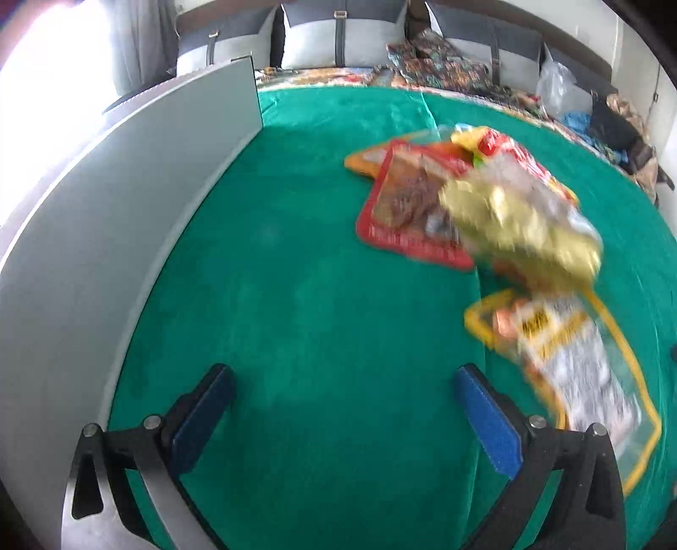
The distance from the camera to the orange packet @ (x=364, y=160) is 0.192 m.
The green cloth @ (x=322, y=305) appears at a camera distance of 0.134 m.
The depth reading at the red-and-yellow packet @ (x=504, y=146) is 0.165 m.
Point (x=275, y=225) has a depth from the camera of 0.167 m.
